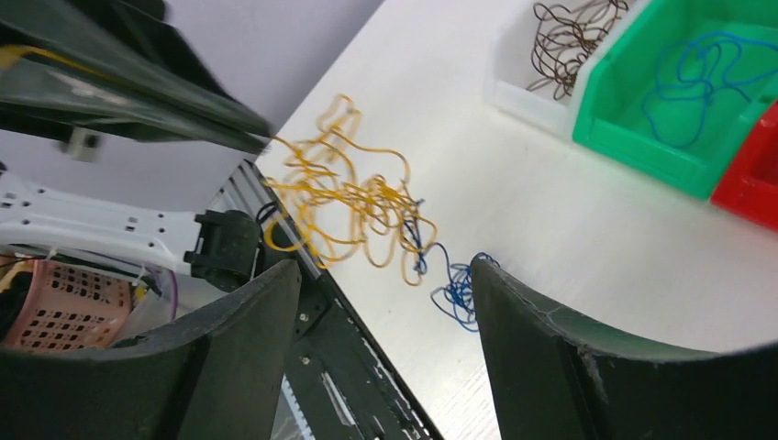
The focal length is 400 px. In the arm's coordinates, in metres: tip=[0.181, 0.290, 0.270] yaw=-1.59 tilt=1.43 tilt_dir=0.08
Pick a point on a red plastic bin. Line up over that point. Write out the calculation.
Red plastic bin: at (747, 192)
Where the gripper would land: (553, 364)
Gap right in the picture ≈ 0.158 m
Gap up in the picture ≈ 0.093 m
Picture right, in the arm's axes = (cos(yaw), sin(yaw)) = (cos(-1.59), sin(-1.59)) = (-0.019, -1.000)
Picture up, in the arm's axes = (-sin(yaw), cos(yaw)) = (1.000, -0.019)
Move = gap right × picture right + gap up × picture up = 0.158 × (-0.019, -1.000) + 0.093 × (1.000, -0.019) = (0.090, -0.160) m
Target = tip + move = (0.181, 0.290) + (0.090, -0.160) = (0.271, 0.130) m
Distance to move = √(0.090² + (-0.160)²) = 0.184 m
Lined up to begin with (within 0.02 m)? 0.184 ≥ 0.02, so no
